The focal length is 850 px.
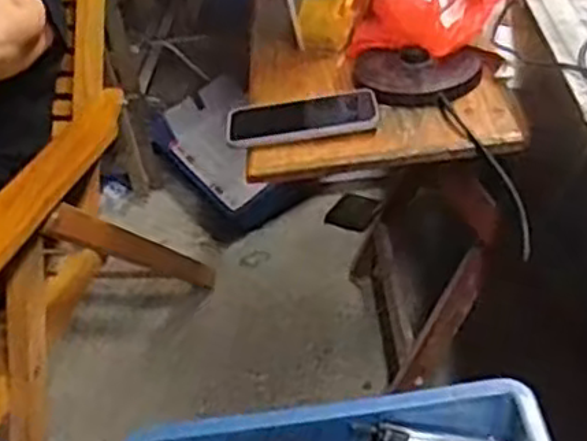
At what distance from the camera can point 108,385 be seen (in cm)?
137.5

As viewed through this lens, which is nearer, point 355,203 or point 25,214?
point 25,214

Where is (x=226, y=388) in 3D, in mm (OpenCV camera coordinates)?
(-105, 264, 1368)

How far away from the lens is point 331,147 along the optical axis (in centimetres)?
87.3

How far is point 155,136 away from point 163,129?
0.097ft

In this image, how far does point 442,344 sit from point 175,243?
0.671 m

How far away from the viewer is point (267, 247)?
62.43 inches

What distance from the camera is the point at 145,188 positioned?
1.732 m

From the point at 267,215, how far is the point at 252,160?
771 mm

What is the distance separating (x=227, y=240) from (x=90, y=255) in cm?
48.9

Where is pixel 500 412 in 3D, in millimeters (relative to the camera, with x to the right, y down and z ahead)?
(146, 136, 599)

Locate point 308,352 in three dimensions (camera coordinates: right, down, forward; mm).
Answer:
(25, 214, 1396)

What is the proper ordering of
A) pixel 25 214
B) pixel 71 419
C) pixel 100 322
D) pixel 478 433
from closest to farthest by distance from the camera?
1. pixel 478 433
2. pixel 25 214
3. pixel 71 419
4. pixel 100 322

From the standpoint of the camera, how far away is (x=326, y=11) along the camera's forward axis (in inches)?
39.88

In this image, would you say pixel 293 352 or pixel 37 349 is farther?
pixel 293 352

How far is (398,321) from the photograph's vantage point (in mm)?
1252

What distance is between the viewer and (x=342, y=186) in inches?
66.48

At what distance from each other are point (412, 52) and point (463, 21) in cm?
8.1

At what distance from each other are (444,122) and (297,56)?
9.74 inches

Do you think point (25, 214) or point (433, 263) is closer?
point (25, 214)

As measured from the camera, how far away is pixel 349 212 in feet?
5.309

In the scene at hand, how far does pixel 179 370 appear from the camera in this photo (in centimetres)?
140.3

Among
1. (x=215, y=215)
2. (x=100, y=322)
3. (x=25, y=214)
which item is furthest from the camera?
(x=215, y=215)
